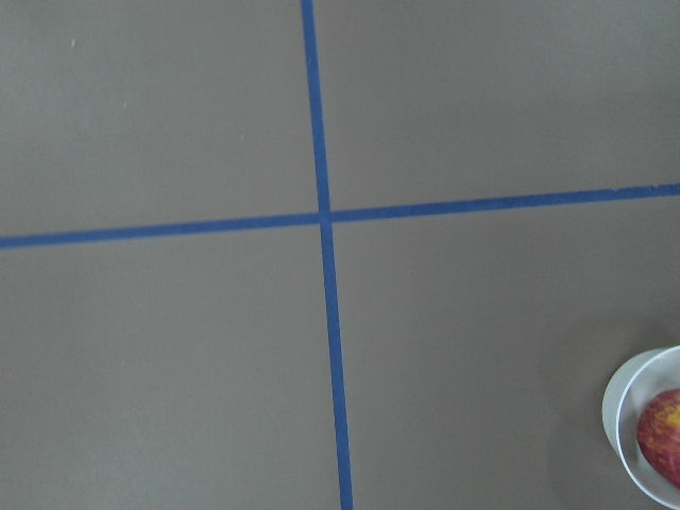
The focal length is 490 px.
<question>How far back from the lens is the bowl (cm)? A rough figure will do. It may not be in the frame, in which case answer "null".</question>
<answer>38 cm</answer>
